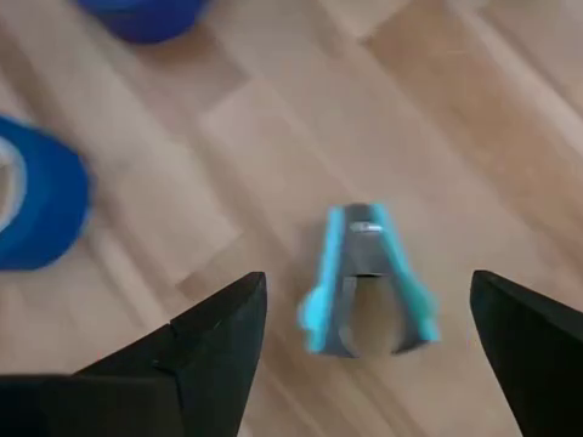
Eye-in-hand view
The range from the camera to the teal staple remover near <364, 256> is 0.133 m.
The point at <452, 379> lies at roughly 0.137 m from the camera.
The point at <273, 298> has a depth from the camera of 0.156 m.
As for the point at <419, 393> and the point at <78, 108>, the farther away is the point at <78, 108>.
Measured point to point, the teal staple remover near <364, 256> and the point at <419, 393> are 0.056 m apart.
The distance from the camera to the point at <170, 109> is 0.176 m.
